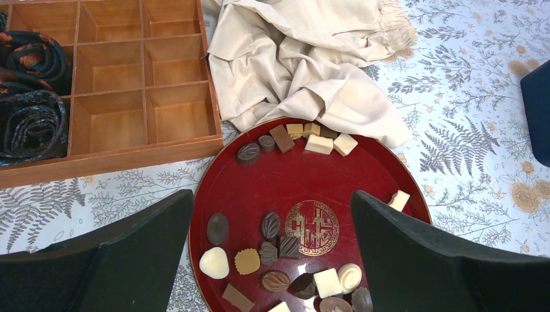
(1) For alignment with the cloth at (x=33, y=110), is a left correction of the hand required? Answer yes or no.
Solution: yes
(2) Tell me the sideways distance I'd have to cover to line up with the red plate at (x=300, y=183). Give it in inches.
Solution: right: 1.3 inches
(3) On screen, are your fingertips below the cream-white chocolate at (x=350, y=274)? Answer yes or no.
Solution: no
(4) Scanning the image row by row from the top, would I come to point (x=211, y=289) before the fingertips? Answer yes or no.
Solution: no
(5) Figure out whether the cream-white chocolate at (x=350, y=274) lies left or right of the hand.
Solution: right
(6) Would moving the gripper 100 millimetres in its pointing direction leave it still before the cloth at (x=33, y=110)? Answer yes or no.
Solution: yes
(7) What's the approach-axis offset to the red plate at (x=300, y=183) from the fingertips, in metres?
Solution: 0.135 metres
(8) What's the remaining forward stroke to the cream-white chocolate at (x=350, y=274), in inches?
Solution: 1.0 inches
